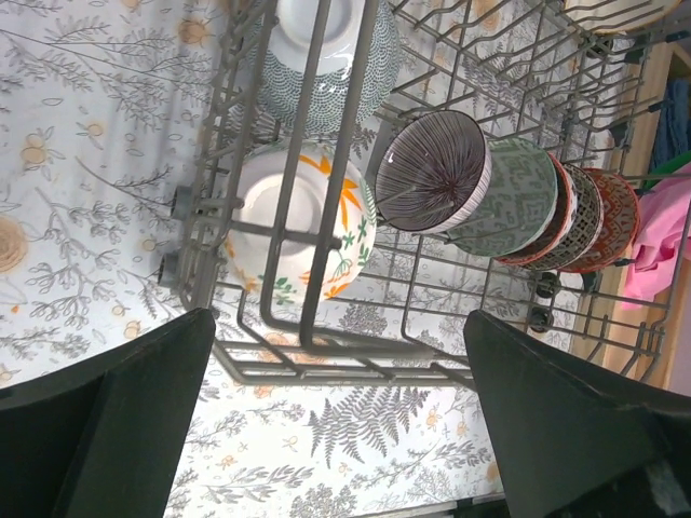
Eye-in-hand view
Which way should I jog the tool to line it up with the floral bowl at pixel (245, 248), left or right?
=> left
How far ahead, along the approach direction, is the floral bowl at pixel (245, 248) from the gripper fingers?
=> 0.096 metres
